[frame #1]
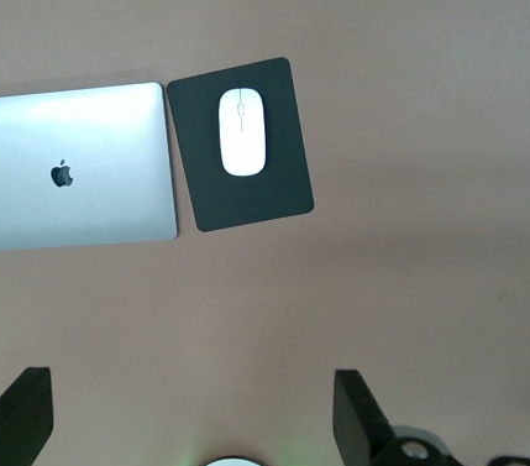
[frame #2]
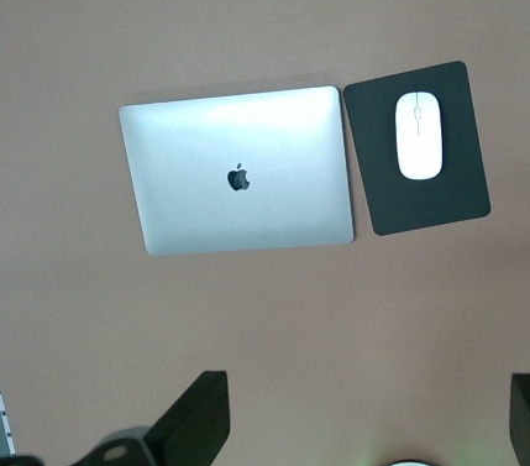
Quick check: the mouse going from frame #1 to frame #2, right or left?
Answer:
right
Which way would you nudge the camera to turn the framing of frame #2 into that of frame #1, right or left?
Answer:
right
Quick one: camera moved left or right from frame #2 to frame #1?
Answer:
right
